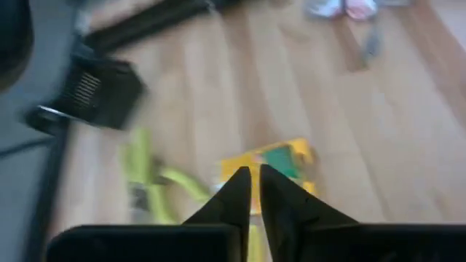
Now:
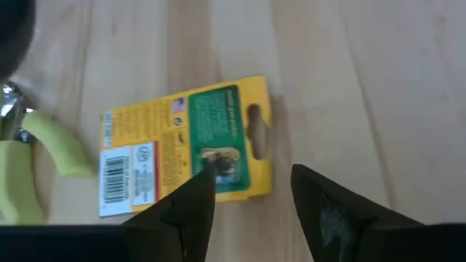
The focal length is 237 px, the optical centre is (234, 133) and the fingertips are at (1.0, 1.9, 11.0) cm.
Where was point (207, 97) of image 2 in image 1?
[276, 151]
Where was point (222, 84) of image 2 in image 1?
[282, 144]
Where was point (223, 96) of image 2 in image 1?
[286, 150]
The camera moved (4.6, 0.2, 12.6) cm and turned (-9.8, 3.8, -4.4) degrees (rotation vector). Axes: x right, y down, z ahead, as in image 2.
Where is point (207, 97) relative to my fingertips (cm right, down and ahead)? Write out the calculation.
In image 1: (276, 151)
Lens distortion: small
With the camera's turn undone = (276, 151) rotated by (9.8, -3.8, 4.4) degrees = (260, 113)
Disparity in x = 260 − 207 = 53 px
Pixels from centre = 260 − 234 = 26 px
Depth = (focal length × move right − pixels from centre × move ahead) / disparity = (237 × 4.6 − 26 × 12.6) / 53 = (1090.2 − 327.6) / 53 = 762.6 / 53 = 14.4 cm
Right of the camera = (x − centre x) × depth / focal length = (207 − 234) × 14.4 / 237 = -1.6 cm
Down from the camera = (y − centre y) × depth / focal length = (97 − 133) × 14.4 / 237 = -2.2 cm
Offset = (right, down, depth) − fingertips = (-1.6, -2.2, 14.4) − (1.0, 1.9, 11.0) = (-2.6, -4.1, 3.4) cm
Between the fingers? no
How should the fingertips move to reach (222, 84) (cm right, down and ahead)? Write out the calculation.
In image 1: (282, 144)
Lens distortion: small
With the camera's turn undone = (282, 144) rotated by (9.8, -3.8, 4.4) degrees = (267, 106)
Disparity in x = 267 − 222 = 45 px
Pixels from centre = 267 − 234 = 33 px
Depth = (focal length × move right − pixels from centre × move ahead) / disparity = (237 × 4.6 − 33 × 12.6) / 45 = (1090.2 − 415.8) / 45 = 674.4 / 45 = 15.0 cm
Right of the camera = (x − centre x) × depth / focal length = (222 − 234) × 15.0 / 237 = -0.8 cm
Down from the camera = (y − centre y) × depth / focal length = (84 − 133) × 15.0 / 237 = -3.1 cm
Offset = (right, down, depth) − fingertips = (-0.8, -3.1, 15.0) − (1.0, 1.9, 11.0) = (-1.8, -5.0, 4.0) cm
Between the fingers? no
